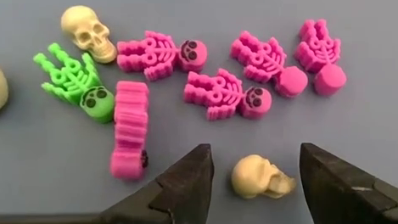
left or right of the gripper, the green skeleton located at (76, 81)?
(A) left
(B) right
A

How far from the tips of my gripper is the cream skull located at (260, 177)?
13 mm.

